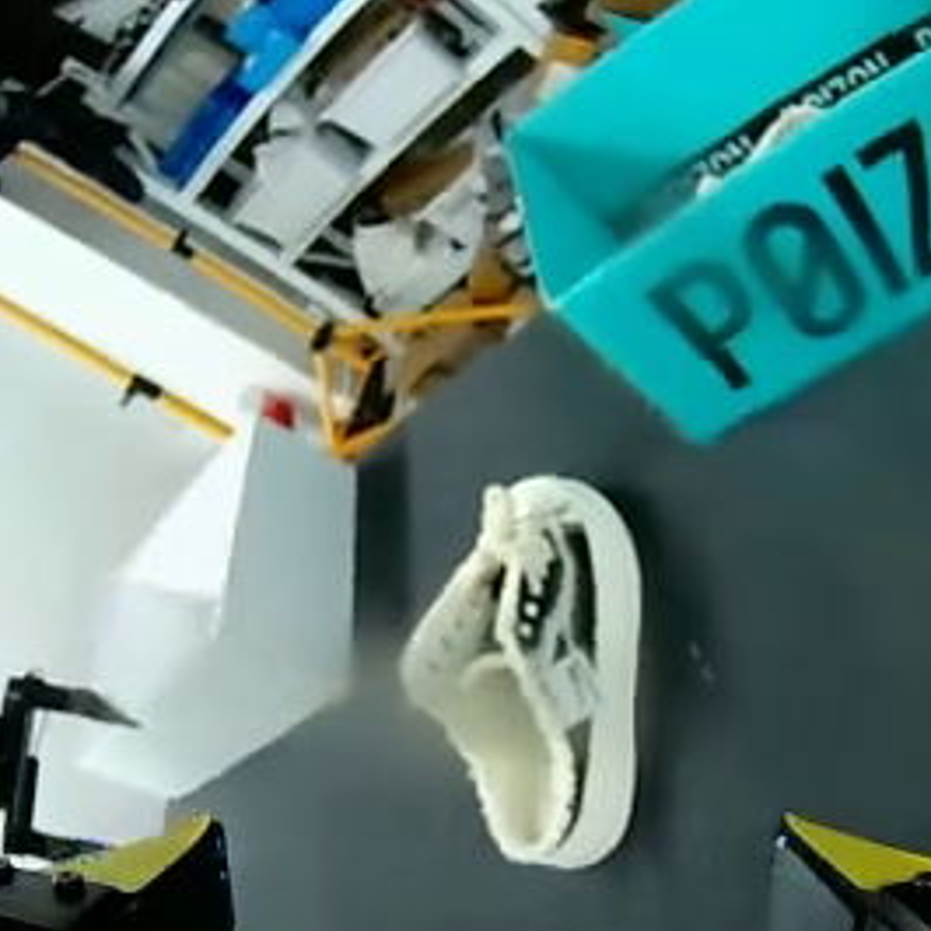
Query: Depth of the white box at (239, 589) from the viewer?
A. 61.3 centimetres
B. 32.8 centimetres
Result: A. 61.3 centimetres
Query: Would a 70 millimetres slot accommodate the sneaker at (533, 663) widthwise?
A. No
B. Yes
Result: A. No
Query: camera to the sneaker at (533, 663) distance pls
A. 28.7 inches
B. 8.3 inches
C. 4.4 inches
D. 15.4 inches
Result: D. 15.4 inches
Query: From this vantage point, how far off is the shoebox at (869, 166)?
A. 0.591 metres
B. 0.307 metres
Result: B. 0.307 metres
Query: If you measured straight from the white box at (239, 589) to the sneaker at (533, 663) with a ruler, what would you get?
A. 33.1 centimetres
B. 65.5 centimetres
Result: A. 33.1 centimetres
